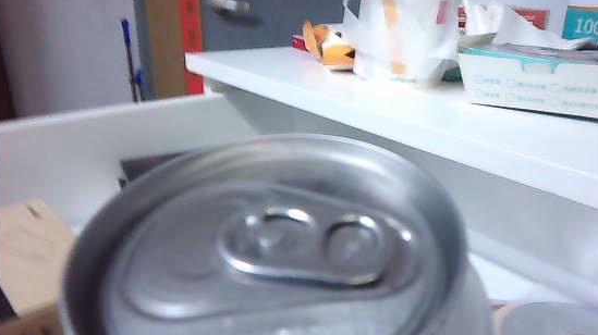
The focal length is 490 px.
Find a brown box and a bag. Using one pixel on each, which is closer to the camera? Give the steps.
Brown box: pixel (25, 253), depth ≈ 32.8 cm
Bag: pixel (412, 2), depth ≈ 41.2 cm
Comparison: 32.8 < 41.2
Closer to the camera: brown box
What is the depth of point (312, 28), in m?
0.526
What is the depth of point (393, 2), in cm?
41.6
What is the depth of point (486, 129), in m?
0.338
